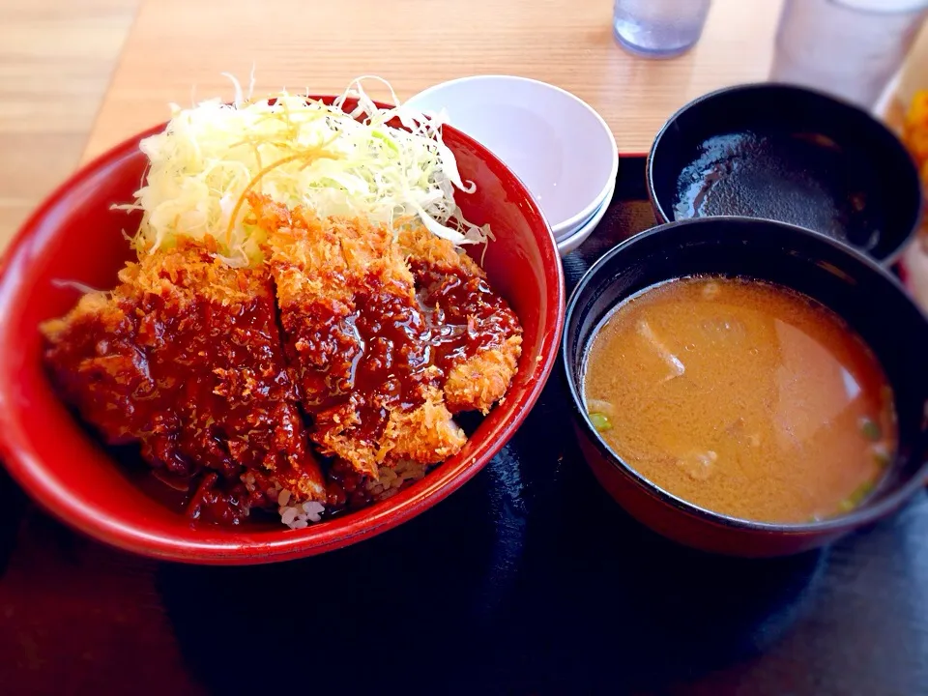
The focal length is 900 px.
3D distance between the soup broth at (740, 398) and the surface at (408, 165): 12.3 cm
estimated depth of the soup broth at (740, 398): 25.7 cm
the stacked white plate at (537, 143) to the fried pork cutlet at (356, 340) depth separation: 12.1 cm
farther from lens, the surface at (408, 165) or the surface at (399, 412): the surface at (408, 165)
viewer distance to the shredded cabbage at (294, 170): 27.0 cm
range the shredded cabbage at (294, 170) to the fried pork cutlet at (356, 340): 6.0 cm
